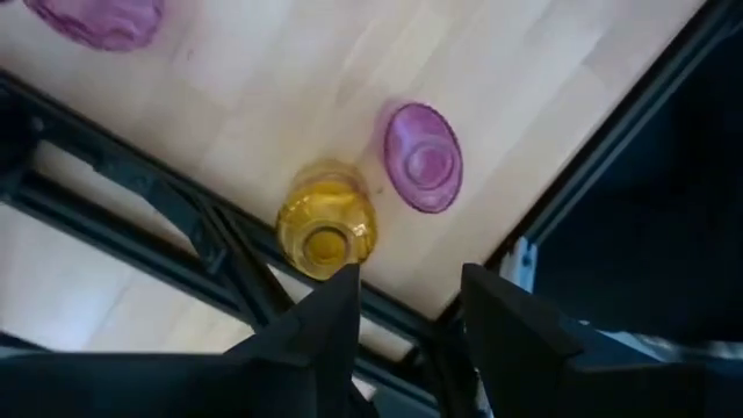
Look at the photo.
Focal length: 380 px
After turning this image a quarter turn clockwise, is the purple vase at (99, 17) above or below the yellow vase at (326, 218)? above
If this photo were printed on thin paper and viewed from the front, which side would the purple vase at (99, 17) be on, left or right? left
